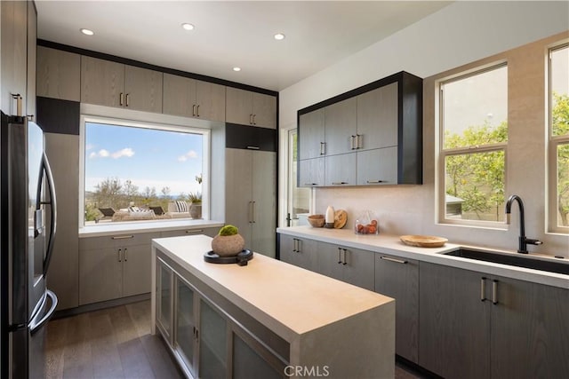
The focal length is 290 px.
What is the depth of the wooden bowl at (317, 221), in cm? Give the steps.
Edge pixels: (308, 221), (325, 221)
True span ≈ 20.5 cm
Span in the image = 325 - 308 = 17 px
Depth = focal length * true span / span in the image = 290 * 20.5 / 17 = 349.7 cm
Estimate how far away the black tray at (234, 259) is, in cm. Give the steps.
Edge pixels: (203, 257), (253, 257)
True span ≈ 30.1 cm
Span in the image = 253 - 203 = 50 px
Depth = focal length * true span / span in the image = 290 * 30.1 / 50 = 174.6 cm
